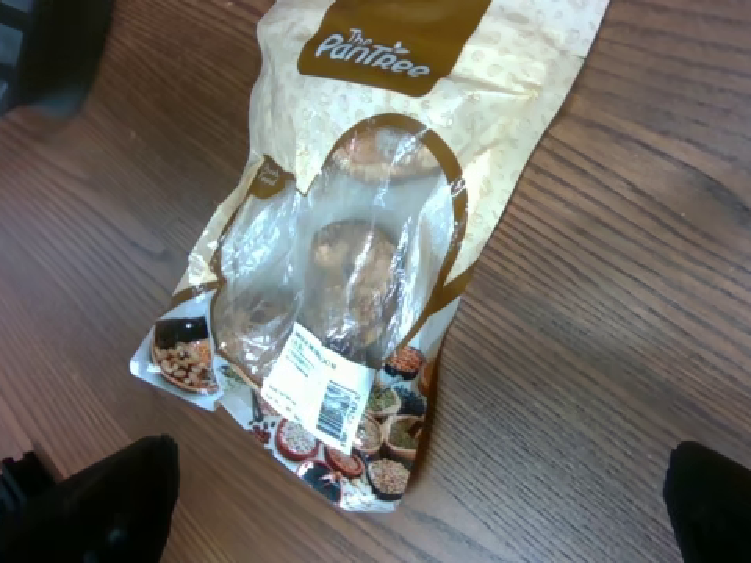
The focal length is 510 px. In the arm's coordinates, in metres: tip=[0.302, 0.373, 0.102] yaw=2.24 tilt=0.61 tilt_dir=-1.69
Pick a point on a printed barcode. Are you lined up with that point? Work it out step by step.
Printed barcode: at (338, 407)
Where the gripper would land if lowered straight down: (553, 369)
Gap right in the picture ≈ -0.079 m
Gap up in the picture ≈ -0.018 m
Picture right, in the arm's axes = (cos(yaw), sin(yaw)) = (cos(2.24), sin(2.24)) = (-0.620, 0.784)
Picture up, in the arm's axes = (-sin(yaw), cos(yaw)) = (-0.784, -0.620)
Move = gap right × picture right + gap up × picture up = -0.079 × (-0.620, 0.784) + (-0.018) × (-0.784, -0.620) = (0.063, -0.051) m
Goal = tip + move = (0.302, 0.373) + (0.063, -0.051) = (0.365, 0.322) m
Distance to move = √(0.063² + (-0.051)²) = 0.081 m
Lined up (within 0.02 m)? 0.081 ≥ 0.02, so no
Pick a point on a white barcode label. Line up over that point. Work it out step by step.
White barcode label: at (316, 385)
Where the gripper would land if lowered straight down: (553, 369)
Gap right in the picture ≈ -0.089 m
Gap up in the picture ≈ -0.010 m
Picture right, in the arm's axes = (cos(yaw), sin(yaw)) = (cos(2.24), sin(2.24)) = (-0.620, 0.784)
Picture up, in the arm's axes = (-sin(yaw), cos(yaw)) = (-0.784, -0.620)
Move = gap right × picture right + gap up × picture up = -0.089 × (-0.620, 0.784) + (-0.010) × (-0.784, -0.620) = (0.063, -0.064) m
Goal = tip + move = (0.302, 0.373) + (0.063, -0.064) = (0.365, 0.309) m
Distance to move = √(0.063² + (-0.064)²) = 0.090 m
Lined up before moving (within 0.02 m)? 0.090 ≥ 0.02, so no
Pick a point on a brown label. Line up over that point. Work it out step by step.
Brown label: at (387, 44)
Where the gripper would land if lowered straight down: (553, 369)
Gap right in the picture ≈ -0.064 m
Gap up in the picture ≈ 0.128 m
Picture right, in the arm's axes = (cos(yaw), sin(yaw)) = (cos(2.24), sin(2.24)) = (-0.620, 0.784)
Picture up, in the arm's axes = (-sin(yaw), cos(yaw)) = (-0.784, -0.620)
Move = gap right × picture right + gap up × picture up = -0.064 × (-0.620, 0.784) + 0.128 × (-0.784, -0.620) = (-0.061, -0.130) m
Goal = tip + move = (0.302, 0.373) + (-0.061, -0.130) = (0.241, 0.243) m
Distance to move = √((-0.061)² + (-0.130)²) = 0.144 m
Lined up before moving (within 0.02 m)? 0.144 ≥ 0.02, so no
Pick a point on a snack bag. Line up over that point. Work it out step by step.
Snack bag: at (410, 91)
Where the gripper would land if lowered straight down: (553, 369)
Gap right in the picture ≈ -0.048 m
Gap up in the picture ≈ 0.104 m
Picture right, in the arm's axes = (cos(yaw), sin(yaw)) = (cos(2.24), sin(2.24)) = (-0.620, 0.784)
Picture up, in the arm's axes = (-sin(yaw), cos(yaw)) = (-0.784, -0.620)
Move = gap right × picture right + gap up × picture up = -0.048 × (-0.620, 0.784) + 0.104 × (-0.784, -0.620) = (-0.052, -0.102) m
Goal = tip + move = (0.302, 0.373) + (-0.052, -0.102) = (0.250, 0.271) m
Distance to move = √((-0.052)² + (-0.102)²) = 0.114 m
Lined up before moving (within 0.02 m)? 0.114 ≥ 0.02, so no
